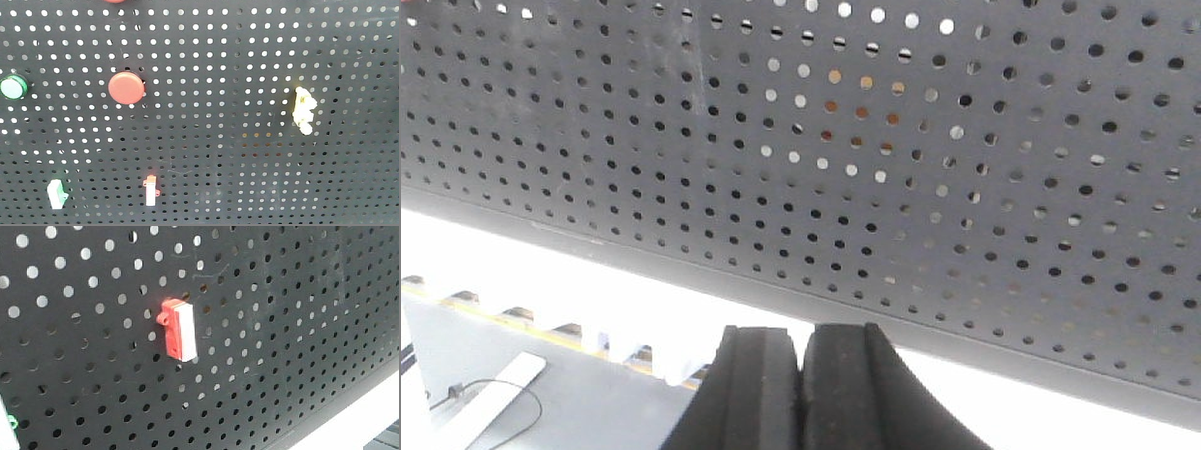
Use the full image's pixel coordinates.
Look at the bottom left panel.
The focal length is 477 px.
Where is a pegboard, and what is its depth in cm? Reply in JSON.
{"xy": [259, 303], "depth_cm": 36.6}
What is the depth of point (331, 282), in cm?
41.2
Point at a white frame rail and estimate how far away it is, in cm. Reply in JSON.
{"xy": [376, 419], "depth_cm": 49.5}
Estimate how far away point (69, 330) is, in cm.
27.4
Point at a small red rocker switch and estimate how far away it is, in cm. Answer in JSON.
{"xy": [179, 330], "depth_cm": 29.9}
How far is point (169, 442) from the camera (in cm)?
35.5
